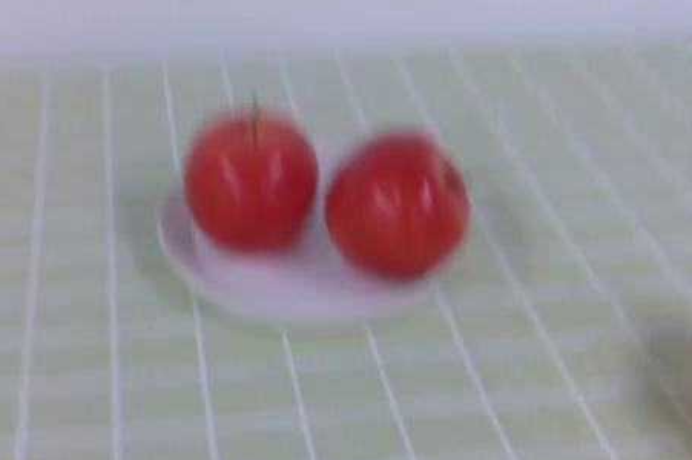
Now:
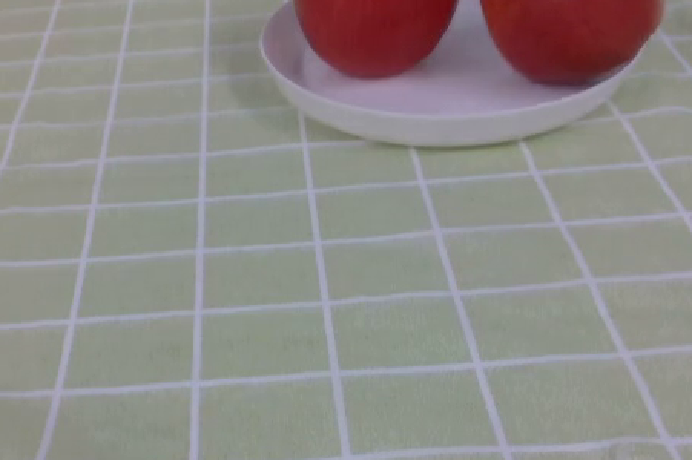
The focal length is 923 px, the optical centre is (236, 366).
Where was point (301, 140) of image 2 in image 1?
[194, 316]
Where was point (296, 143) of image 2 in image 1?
[190, 317]
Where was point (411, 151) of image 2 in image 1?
[282, 328]
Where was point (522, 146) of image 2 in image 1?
[367, 329]
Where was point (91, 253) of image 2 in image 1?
[26, 440]
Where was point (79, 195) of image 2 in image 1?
[10, 373]
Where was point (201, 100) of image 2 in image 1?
[109, 273]
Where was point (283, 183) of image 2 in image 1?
[181, 363]
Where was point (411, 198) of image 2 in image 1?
[283, 381]
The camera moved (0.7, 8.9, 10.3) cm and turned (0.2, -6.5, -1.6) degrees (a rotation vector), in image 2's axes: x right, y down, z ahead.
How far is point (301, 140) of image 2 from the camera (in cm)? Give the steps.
In image 1: (194, 316)
Lens distortion: small
With the camera's turn undone = (194, 316) rotated by (-0.2, 6.5, 1.6) degrees = (300, 319)
Disparity in y = 319 - 140 = 179 px
Pixels from centre = 319 - 366 = -47 px
Depth = (focal length * move down - pixels from centre * move ahead) / disparity = (923 * 8.9 - (-47) * 10.3) / 179 = (8214.7 - (-484.1)) / 179 = 8698.8 / 179 = 48.6 cm
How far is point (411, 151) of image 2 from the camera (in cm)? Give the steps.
In image 1: (282, 328)
Lens distortion: small
With the camera's turn undone = (282, 328) rotated by (-0.2, 6.5, 1.6) degrees = (389, 334)
Disparity in y = 334 - 151 = 183 px
Pixels from centre = 334 - 366 = -32 px
Depth = (focal length * move down - pixels from centre * move ahead) / disparity = (923 * 8.9 - (-32) * 10.3) / 183 = (8214.7 - (-329.6)) / 183 = 8544.3 / 183 = 46.7 cm
